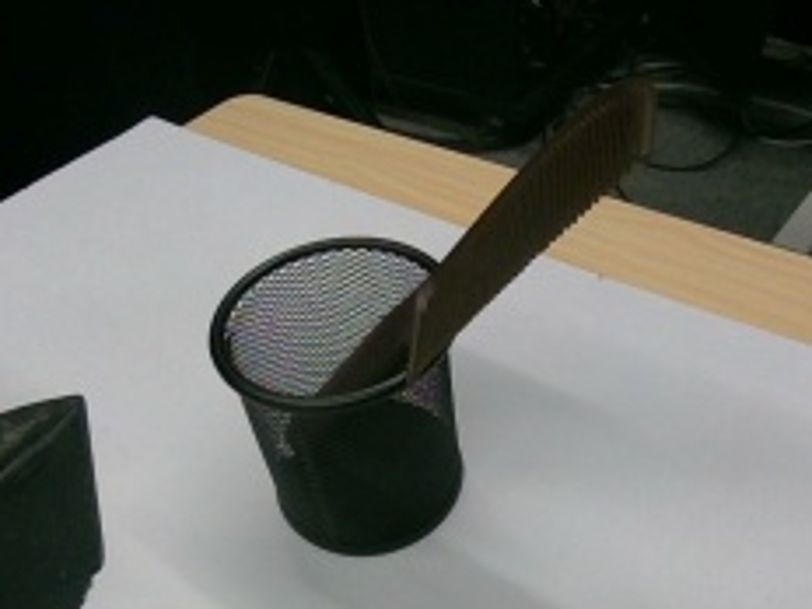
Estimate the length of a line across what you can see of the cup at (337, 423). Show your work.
Real size ~ 12.7 cm
Edge pixels: (314, 241), (355, 554)
Size in the image = sqrt((355 - 314)**2 + (554 - 241)**2) = 316 px
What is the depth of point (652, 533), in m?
0.304
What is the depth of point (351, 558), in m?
0.313
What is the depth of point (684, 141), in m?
1.663
